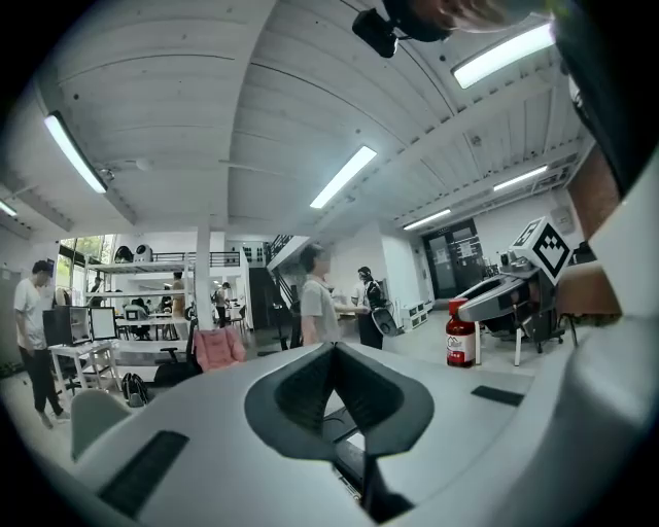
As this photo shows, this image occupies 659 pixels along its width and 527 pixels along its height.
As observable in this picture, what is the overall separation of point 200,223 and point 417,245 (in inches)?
229.30

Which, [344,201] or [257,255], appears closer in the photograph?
[344,201]

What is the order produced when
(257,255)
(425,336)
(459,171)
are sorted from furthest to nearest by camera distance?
(257,255) → (425,336) → (459,171)

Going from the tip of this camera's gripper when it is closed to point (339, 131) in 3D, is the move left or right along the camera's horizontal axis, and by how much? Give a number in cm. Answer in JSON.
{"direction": "right", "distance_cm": 7.4}

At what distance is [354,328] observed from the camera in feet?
12.511

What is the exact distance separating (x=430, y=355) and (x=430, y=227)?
3.787 m

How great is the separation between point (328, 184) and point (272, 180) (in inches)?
36.63

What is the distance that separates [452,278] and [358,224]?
353.1cm

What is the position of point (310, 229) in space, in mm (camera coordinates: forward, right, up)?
(3729, -524, 868)

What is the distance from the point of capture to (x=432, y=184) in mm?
2507

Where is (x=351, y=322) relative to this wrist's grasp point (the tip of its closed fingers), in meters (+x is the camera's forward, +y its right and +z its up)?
(3.754, 0.502, -1.457)

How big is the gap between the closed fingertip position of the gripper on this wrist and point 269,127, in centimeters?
197.8

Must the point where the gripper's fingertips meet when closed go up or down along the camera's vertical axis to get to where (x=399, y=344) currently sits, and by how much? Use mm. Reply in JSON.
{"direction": "down", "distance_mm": 1495}

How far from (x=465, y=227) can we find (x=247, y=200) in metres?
5.790

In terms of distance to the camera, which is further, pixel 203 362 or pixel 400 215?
pixel 400 215

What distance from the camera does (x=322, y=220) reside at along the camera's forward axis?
3.465 metres

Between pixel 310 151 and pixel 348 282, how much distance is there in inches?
139.95

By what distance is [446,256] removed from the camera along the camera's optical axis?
444.4 centimetres

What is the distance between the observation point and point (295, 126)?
4.236ft

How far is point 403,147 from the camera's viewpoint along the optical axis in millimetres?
1686

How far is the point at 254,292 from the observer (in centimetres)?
485.9

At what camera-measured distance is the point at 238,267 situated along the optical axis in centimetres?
762.7

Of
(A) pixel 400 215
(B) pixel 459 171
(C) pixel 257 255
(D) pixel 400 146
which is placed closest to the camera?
(D) pixel 400 146

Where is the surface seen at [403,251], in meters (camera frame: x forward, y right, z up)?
(4.113, 1.986, 0.357)

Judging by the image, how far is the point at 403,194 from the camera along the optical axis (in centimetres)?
281.1

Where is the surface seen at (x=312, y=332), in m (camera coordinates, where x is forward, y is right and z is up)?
(0.890, -0.117, -0.415)

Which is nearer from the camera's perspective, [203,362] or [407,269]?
[203,362]
